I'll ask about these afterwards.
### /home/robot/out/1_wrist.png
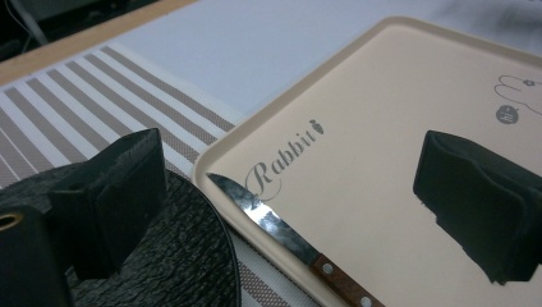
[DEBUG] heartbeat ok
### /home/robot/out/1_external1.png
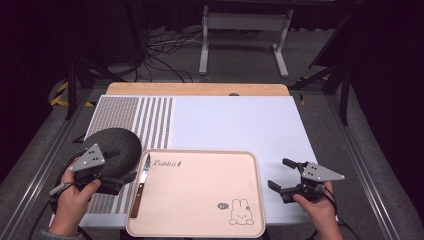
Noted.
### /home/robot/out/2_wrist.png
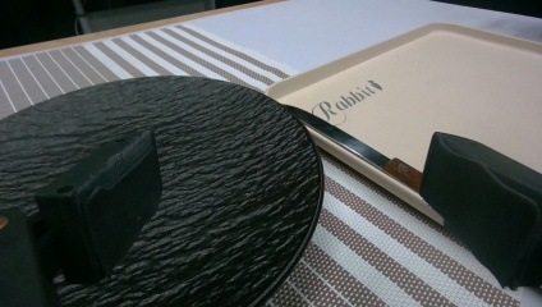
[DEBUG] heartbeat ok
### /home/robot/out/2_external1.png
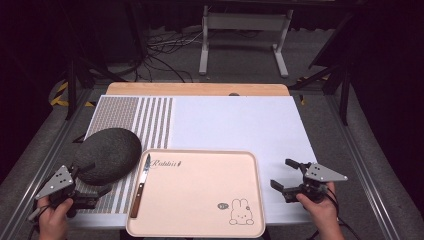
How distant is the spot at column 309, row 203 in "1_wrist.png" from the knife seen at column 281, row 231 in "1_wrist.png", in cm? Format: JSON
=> {"answer_cm": 3.1}
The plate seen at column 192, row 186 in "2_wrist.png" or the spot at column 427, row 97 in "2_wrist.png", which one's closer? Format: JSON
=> {"answer": "plate seen at column 192, row 186 in \"2_wrist.png\""}
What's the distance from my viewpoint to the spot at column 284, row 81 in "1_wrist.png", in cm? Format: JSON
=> {"answer_cm": 31.4}
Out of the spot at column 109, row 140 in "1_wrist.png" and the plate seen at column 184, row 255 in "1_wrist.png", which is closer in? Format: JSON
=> {"answer": "plate seen at column 184, row 255 in \"1_wrist.png\""}
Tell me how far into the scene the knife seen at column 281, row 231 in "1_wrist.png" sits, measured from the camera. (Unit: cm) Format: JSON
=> {"answer_cm": 19.5}
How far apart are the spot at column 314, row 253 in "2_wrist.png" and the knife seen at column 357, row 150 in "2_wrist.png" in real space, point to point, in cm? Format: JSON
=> {"answer_cm": 7.7}
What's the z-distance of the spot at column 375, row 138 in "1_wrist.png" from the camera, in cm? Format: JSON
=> {"answer_cm": 25.4}
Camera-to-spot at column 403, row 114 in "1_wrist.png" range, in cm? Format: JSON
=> {"answer_cm": 27.6}
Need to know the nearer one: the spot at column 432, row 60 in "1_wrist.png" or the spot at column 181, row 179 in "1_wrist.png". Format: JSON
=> {"answer": "spot at column 181, row 179 in \"1_wrist.png\""}
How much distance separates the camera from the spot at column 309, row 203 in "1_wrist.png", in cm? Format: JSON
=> {"answer_cm": 21.1}
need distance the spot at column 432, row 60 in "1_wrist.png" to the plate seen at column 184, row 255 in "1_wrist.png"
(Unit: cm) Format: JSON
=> {"answer_cm": 35.1}
